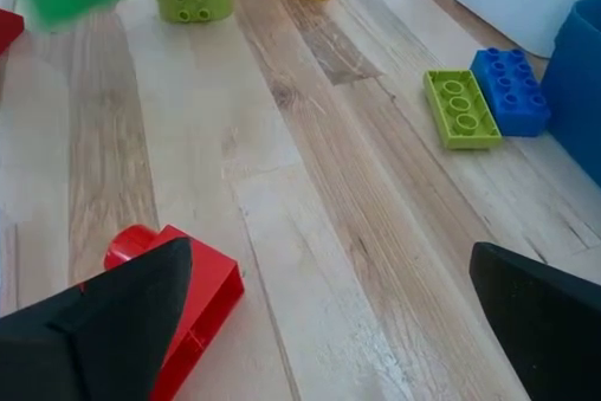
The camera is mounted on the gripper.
Query: In a sideways sweep starting at the far left edge of the camera view, does the gripper line up with the blue brick at pixel 501,68 before or after its current spot?
A: after
B: before
Result: A: after
Query: Gripper yanks the lime-green plastic brick at pixel 469,130 sideways, camera view: which way does it go, left or right?
A: right
B: left
Result: B: left
Query: If the robot turned its wrist camera as little as possible so that the lime-green plastic brick at pixel 469,130 ended up dead centre, would it turn right or left?
A: right
B: left
Result: A: right
